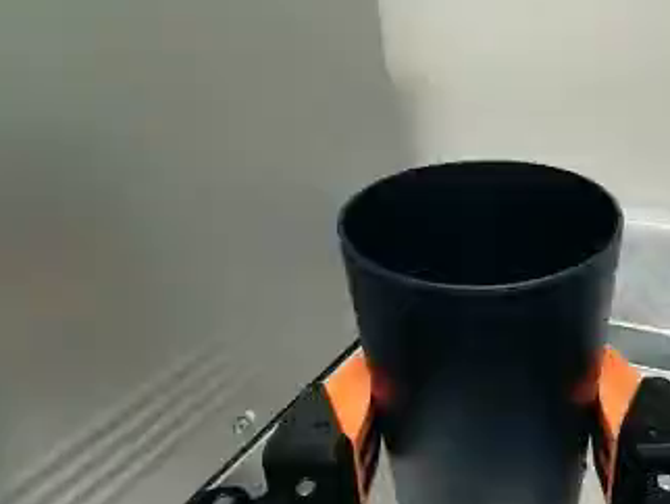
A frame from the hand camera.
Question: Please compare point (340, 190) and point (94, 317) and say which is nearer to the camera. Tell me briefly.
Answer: In the comparison between point (340, 190) and point (94, 317), the closer to the camera is point (94, 317).

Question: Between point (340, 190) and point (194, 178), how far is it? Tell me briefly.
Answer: Point (194, 178) and point (340, 190) are 0.096 m apart.

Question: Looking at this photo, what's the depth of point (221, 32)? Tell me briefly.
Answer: From the lens, point (221, 32) is about 0.240 m away.

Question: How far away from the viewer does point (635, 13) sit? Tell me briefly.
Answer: The distance from the camera to point (635, 13) is 0.278 m.

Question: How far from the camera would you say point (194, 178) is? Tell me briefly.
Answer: In camera coordinates, point (194, 178) has a depth of 0.240 m.

